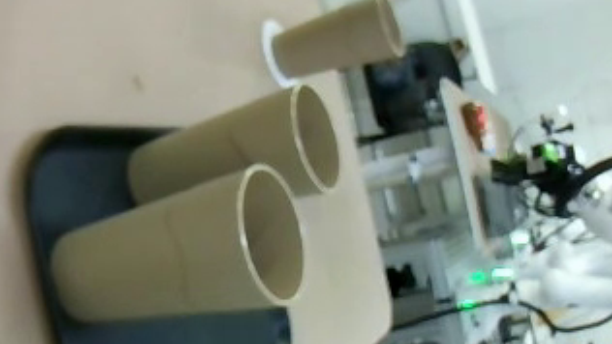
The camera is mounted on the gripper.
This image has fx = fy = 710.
- Planning a pinch grasp on the tan cup at (215, 246): how wide is it? [centimeters]
- 7.1 centimeters.
- Tell me the actual length of the tan cup at (215, 246). [centimeters]
- 16.9 centimeters.
- What's the depth of the tan cup at (215, 246) in this frame? [centimeters]
- 39.2 centimeters.
